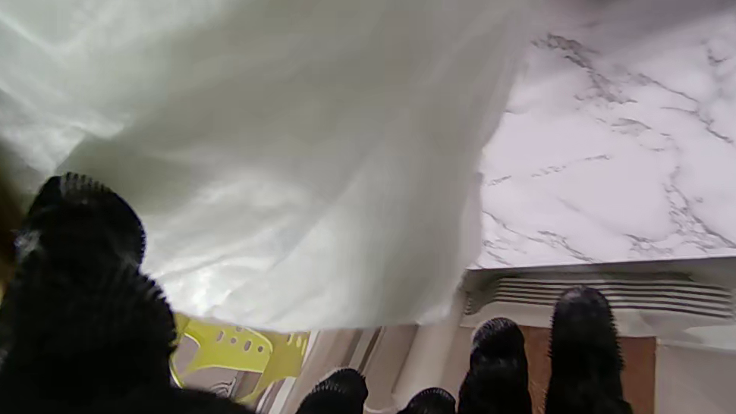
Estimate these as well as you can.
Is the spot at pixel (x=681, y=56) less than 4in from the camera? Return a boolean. False
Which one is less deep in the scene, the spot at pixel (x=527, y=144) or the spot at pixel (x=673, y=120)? The spot at pixel (x=673, y=120).
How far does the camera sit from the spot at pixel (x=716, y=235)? 12.1in.
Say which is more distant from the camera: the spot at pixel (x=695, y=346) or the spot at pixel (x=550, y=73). The spot at pixel (x=695, y=346).
